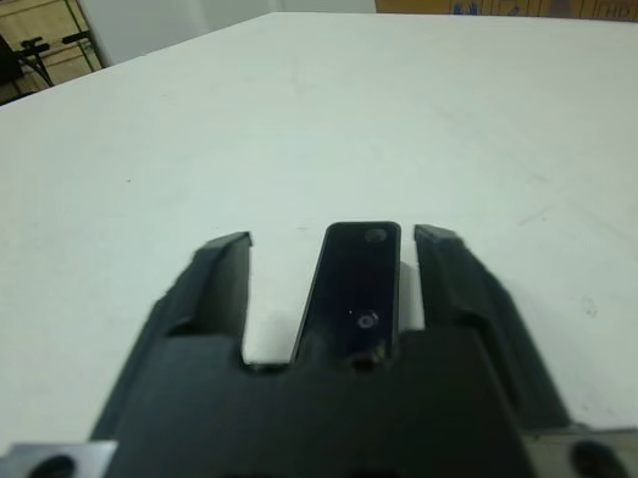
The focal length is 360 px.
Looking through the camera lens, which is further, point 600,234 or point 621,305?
point 600,234

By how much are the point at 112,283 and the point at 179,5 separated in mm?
2910

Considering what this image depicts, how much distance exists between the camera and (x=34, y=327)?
0.138 meters

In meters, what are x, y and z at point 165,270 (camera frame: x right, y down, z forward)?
(-0.064, 0.013, 0.152)

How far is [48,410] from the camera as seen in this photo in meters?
0.110

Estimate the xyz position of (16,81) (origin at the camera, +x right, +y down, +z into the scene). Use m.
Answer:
(-1.661, -0.868, 2.024)

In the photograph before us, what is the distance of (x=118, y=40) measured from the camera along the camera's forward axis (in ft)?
7.799

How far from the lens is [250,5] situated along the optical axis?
2677mm

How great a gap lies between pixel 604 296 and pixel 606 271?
0.012 m

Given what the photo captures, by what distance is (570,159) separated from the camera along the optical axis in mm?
165

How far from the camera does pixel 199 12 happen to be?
2535 millimetres

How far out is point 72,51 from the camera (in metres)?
2.287

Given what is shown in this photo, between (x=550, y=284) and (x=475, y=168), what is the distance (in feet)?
0.239

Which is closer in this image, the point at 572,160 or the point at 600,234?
the point at 600,234

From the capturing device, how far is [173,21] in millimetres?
2484

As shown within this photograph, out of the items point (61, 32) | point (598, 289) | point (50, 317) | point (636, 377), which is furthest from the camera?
point (61, 32)

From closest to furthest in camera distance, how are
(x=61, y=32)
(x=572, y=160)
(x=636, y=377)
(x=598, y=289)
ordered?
(x=636, y=377), (x=598, y=289), (x=572, y=160), (x=61, y=32)

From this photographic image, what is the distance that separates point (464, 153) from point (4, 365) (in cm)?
21.2

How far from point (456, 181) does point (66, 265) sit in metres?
0.180

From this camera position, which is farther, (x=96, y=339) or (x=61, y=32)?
(x=61, y=32)

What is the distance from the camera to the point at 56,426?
0.348 ft

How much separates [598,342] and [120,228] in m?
0.196

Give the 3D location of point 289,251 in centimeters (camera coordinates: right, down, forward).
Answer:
(-1.2, 0.5, 14.9)
